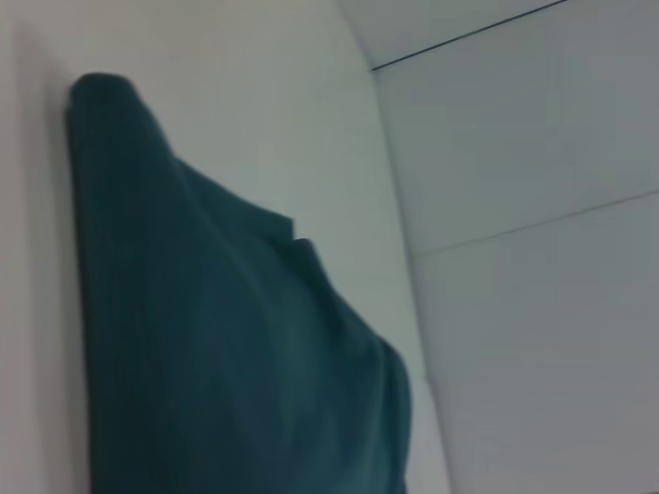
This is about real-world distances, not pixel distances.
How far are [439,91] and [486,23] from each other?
13.4cm

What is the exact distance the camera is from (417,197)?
40.97 inches

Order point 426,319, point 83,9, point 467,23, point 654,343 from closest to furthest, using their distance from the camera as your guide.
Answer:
point 83,9 < point 654,343 < point 426,319 < point 467,23

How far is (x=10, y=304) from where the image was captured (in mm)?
231

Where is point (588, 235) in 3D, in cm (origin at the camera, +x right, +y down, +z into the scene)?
(34.9, -1.5, 90.1)

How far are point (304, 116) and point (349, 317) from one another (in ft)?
1.022

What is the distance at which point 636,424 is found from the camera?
0.781 metres

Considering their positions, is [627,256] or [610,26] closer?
[627,256]

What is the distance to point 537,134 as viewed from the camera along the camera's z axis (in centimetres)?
99.8

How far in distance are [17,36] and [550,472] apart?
74.3 cm

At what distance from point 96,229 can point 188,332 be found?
57 mm

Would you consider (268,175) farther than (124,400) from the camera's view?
Yes

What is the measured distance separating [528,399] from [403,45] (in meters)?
0.622

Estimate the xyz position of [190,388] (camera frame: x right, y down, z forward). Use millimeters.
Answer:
(-53, 54, 251)

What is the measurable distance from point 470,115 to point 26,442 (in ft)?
3.090

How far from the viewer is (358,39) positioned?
110.6cm

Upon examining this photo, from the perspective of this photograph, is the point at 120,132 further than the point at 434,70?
No

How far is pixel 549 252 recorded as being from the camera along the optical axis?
0.913 meters

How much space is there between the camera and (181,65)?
42.3 centimetres

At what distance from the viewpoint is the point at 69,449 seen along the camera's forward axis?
0.780ft

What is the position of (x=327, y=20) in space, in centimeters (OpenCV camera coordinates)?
(-0.3, -31.3, 92.0)

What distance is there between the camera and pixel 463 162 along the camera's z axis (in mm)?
1031

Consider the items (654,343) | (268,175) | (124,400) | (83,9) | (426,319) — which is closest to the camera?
(124,400)
